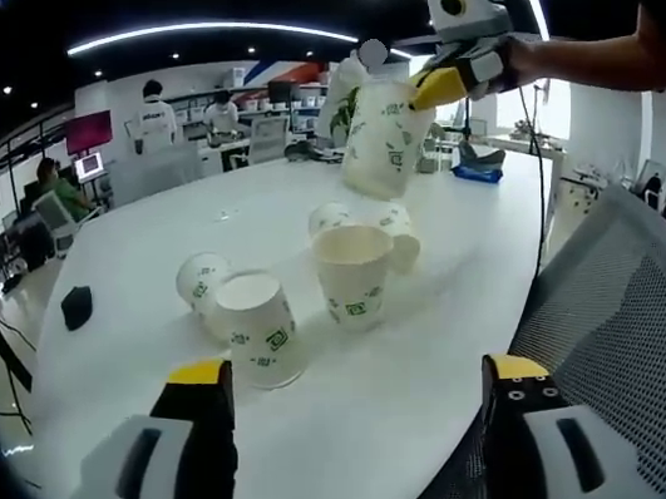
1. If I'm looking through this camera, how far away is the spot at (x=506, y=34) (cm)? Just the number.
15.0
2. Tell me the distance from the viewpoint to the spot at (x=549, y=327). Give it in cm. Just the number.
20.3
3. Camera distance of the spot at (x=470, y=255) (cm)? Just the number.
36.4
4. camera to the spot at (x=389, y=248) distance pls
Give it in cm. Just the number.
22.3
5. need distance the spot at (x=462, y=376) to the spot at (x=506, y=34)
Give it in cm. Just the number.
33.0
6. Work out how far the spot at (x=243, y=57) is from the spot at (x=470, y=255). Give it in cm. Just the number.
593.4
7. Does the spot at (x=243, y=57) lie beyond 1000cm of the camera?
No
